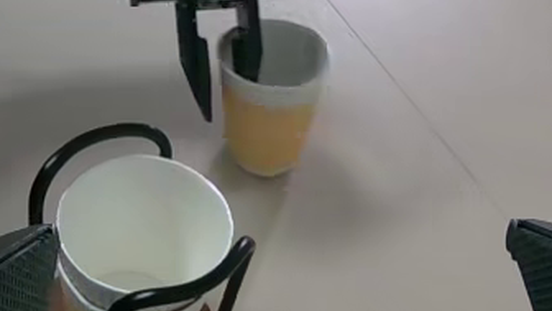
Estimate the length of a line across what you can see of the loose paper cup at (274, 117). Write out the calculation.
Physical size ≈ 10.3 cm
Edges: (274, 20), (274, 175)
Size in the image = 175 − 20 = 155 px
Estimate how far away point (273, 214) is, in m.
0.428
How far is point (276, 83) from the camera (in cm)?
44.9
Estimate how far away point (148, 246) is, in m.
0.303
